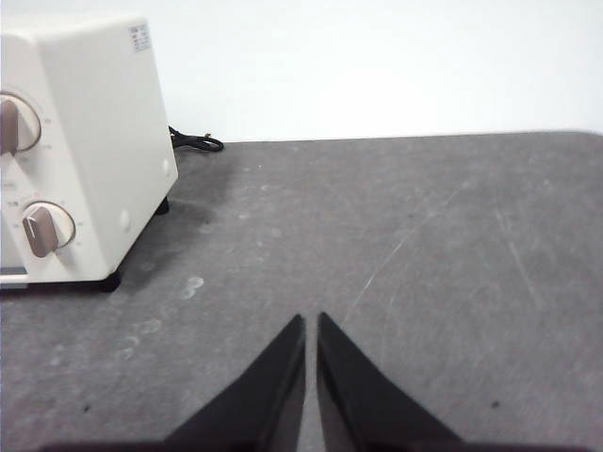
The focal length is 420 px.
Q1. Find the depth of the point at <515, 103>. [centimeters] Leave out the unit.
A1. 69.7

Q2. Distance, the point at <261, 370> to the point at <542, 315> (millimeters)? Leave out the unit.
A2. 304

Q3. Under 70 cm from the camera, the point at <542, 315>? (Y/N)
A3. Y.

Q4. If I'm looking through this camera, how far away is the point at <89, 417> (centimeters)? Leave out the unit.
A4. 25.6

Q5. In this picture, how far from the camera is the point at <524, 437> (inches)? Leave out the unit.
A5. 9.4

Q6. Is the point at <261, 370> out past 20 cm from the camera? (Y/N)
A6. N.

